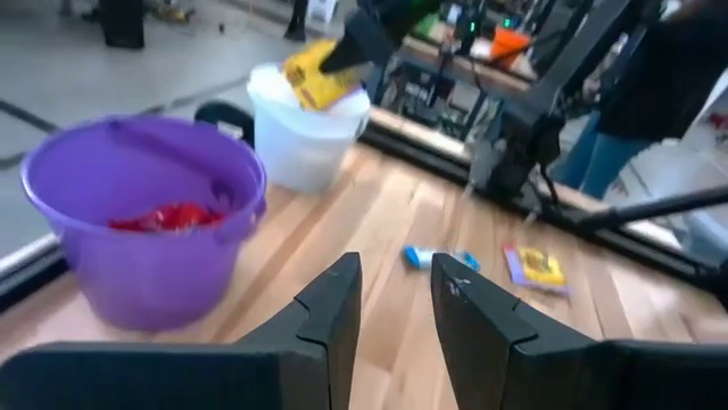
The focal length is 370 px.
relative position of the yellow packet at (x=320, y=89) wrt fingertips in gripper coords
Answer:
Head 6.7 cm left, 3.9 cm up and 36.4 cm forward.
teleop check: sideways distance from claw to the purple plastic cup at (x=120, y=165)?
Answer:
Roughly 21.1 cm left for the purple plastic cup.
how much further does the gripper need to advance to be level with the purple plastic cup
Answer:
19.4 cm more.
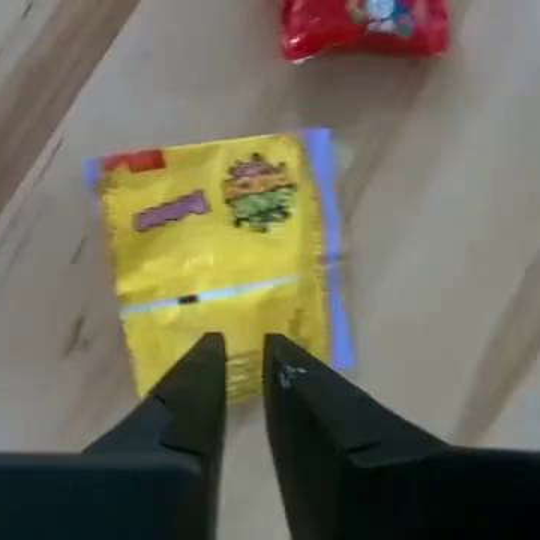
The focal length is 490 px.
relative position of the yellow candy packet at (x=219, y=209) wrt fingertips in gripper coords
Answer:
Head 0.6 cm left, 2.3 cm up and 5.1 cm forward.
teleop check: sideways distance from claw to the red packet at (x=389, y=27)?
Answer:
Roughly 5.1 cm right for the red packet at (x=389, y=27).
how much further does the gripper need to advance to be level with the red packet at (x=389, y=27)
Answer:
8.2 cm more.
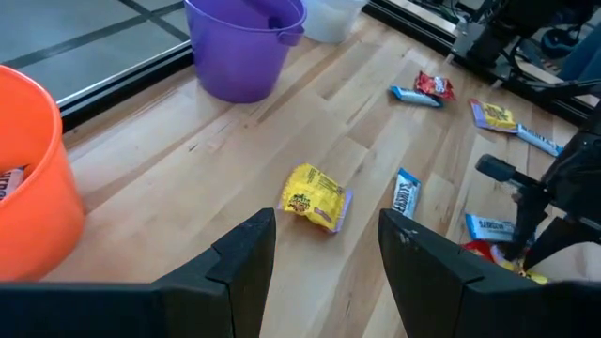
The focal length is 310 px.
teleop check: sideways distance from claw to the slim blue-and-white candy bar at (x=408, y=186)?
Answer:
Roughly 11.8 cm right for the slim blue-and-white candy bar at (x=408, y=186).
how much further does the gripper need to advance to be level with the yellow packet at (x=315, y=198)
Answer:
19.5 cm more.
